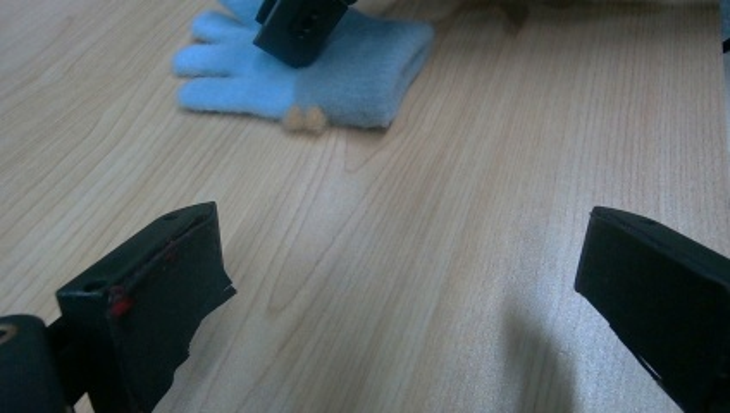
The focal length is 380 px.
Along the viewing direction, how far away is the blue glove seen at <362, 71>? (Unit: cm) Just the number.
15.2
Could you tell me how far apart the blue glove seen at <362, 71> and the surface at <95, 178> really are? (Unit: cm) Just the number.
12.3
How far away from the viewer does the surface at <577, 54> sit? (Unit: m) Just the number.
0.171
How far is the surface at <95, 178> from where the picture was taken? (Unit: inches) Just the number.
6.3
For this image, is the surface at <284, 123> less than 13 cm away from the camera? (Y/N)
N
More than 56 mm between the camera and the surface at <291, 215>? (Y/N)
Y
